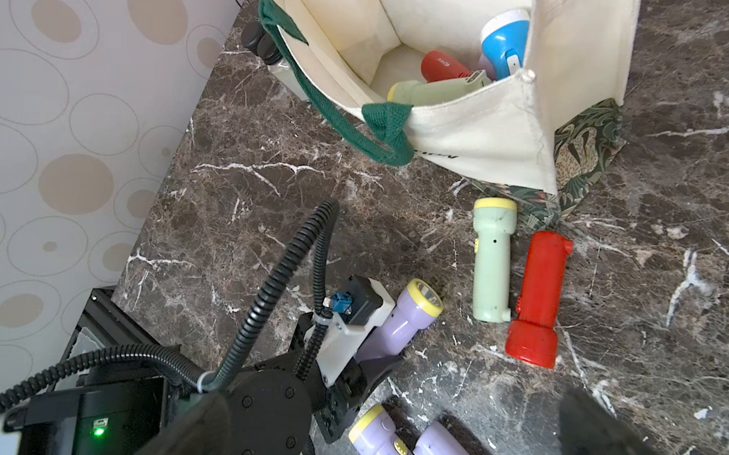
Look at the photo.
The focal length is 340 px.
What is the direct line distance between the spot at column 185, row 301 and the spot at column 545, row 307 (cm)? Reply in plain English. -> About 55.2cm, straight-line.
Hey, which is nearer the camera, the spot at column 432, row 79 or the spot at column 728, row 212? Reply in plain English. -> Closer: the spot at column 728, row 212
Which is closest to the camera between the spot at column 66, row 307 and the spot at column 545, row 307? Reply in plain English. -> the spot at column 545, row 307
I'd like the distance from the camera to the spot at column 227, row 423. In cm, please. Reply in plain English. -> 10.4cm from the camera.
